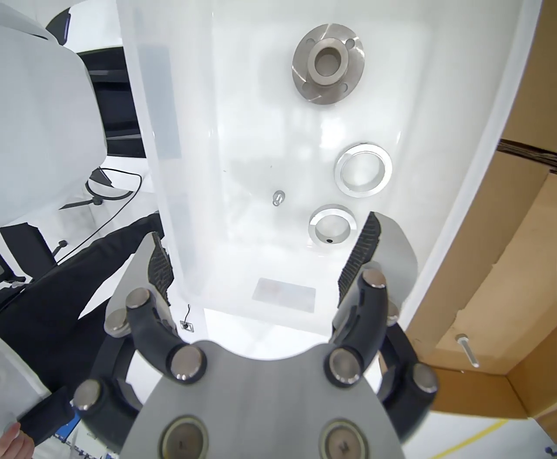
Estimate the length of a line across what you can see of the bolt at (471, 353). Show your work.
Physical size ≈ 4.2 cm
Opposite edges: (459, 334), (479, 366)
Size in pixels = sqrt((479 - 459)^2 + (366 - 334)^2) = 38 px
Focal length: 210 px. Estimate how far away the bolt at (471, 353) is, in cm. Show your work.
Depth = focal length * physical size / size in pixels = 210 * 4.2 / 38 = 23.2 cm
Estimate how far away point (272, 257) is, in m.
0.27
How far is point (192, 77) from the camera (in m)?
0.19
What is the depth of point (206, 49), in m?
0.18
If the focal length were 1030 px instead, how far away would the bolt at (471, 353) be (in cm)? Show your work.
Depth = focal length * physical size / size in pixels = 1030 * 4.2 / 38 = 113.8 cm
